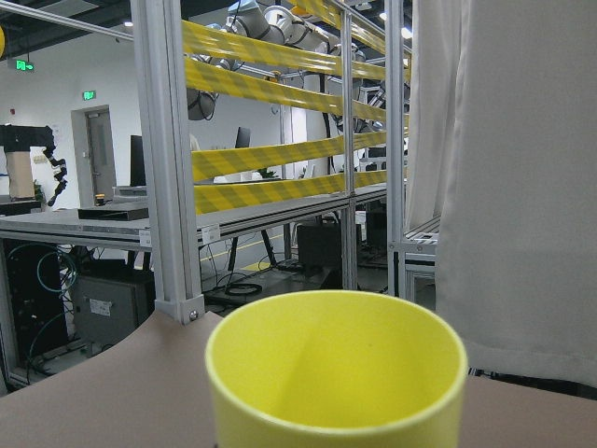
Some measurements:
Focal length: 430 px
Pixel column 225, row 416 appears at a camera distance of 10.9 centimetres.
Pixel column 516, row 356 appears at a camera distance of 81.9 centimetres.
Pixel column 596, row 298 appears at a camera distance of 75.4 centimetres.
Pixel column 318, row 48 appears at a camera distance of 207.2 centimetres.
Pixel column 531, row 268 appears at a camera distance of 79.6 centimetres.
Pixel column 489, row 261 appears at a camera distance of 82.3 centimetres.
